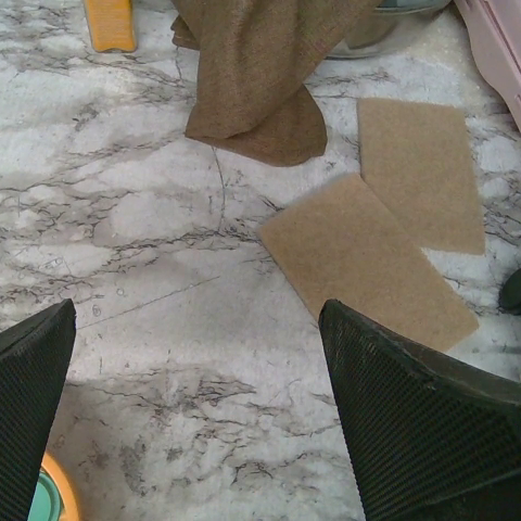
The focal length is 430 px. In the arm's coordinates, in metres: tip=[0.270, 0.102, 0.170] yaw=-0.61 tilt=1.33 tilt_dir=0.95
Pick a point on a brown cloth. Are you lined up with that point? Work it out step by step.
Brown cloth: pixel (261, 48)
Going straight down, the gripper lands at: (188, 390)
Offset right in the image ≈ 0.047 m
Offset up in the image ≈ 0.210 m
Image right, in the arm's axes = (cos(yaw), sin(yaw)) = (cos(-0.61), sin(-0.61)) = (0.820, -0.573)
Image up, in the arm's axes = (-sin(yaw), cos(yaw)) = (0.573, 0.820)
Move = offset right × image right + offset up × image up = 0.047 × (0.820, -0.573) + 0.210 × (0.573, 0.820) = (0.159, 0.145) m
Goal = tip + move = (0.270, 0.102) + (0.159, 0.145) = (0.429, 0.247) m
Length of the move = √(0.159² + 0.145²) = 0.215 m
Lined up (within 0.02 m)? 0.215 ≥ 0.02, so no
